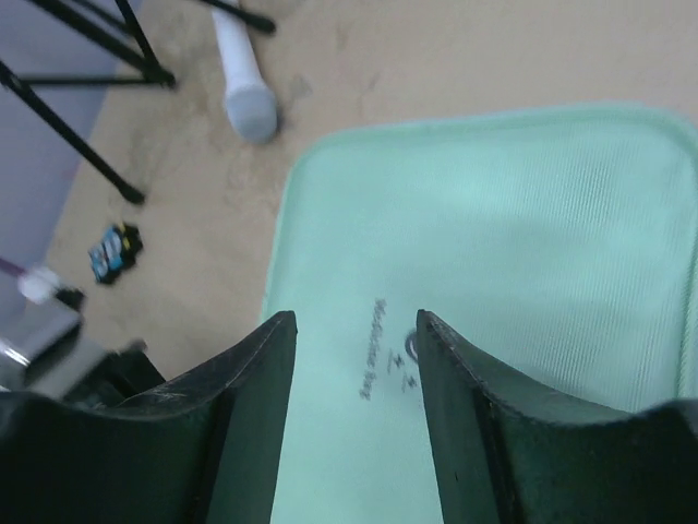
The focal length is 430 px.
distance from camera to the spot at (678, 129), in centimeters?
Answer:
The spot at (678, 129) sits about 17.4 centimeters away.
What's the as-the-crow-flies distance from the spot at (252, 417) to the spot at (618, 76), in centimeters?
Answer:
Just about 31.0 centimeters.
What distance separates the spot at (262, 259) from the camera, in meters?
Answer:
It's 0.395 meters away.
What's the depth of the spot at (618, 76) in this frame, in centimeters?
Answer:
Its depth is about 27.7 centimeters.
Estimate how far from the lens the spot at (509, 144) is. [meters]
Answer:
0.204 meters or so.
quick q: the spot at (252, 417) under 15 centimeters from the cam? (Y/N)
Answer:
Y
